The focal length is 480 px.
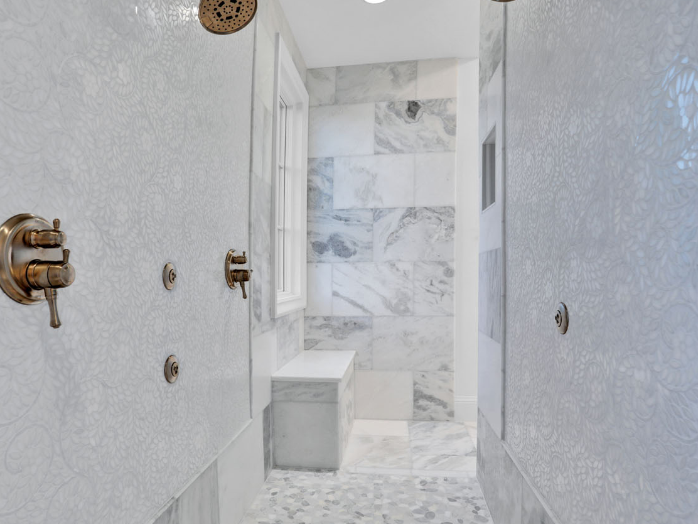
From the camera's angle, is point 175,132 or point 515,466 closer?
point 175,132

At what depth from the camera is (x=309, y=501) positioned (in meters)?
1.93

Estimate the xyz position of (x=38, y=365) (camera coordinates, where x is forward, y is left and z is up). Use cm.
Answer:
(72, 49, -16)

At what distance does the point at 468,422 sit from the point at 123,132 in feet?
9.09

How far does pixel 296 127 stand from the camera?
3131 mm

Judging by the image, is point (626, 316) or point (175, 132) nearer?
point (626, 316)

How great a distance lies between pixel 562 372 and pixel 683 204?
542 mm

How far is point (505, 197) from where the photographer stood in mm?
1627

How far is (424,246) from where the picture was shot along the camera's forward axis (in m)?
3.16

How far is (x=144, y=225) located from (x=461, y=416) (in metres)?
2.60

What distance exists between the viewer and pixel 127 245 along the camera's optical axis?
98cm

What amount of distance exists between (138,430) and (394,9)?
2.44 metres

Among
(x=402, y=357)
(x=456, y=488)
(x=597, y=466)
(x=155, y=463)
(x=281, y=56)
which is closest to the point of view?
(x=597, y=466)

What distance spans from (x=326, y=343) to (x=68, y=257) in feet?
8.45

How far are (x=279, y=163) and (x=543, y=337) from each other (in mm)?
1993

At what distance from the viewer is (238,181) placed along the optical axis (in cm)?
174

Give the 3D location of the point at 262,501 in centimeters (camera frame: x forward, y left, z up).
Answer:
(192, 35, -98)

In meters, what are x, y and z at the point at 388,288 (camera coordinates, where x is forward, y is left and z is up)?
(3.18, -0.26, -0.17)

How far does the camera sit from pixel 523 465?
1.39m

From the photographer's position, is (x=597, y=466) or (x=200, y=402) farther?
(x=200, y=402)

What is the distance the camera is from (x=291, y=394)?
2.28 m

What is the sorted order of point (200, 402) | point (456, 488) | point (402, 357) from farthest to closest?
point (402, 357) > point (456, 488) > point (200, 402)

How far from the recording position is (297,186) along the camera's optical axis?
308 cm
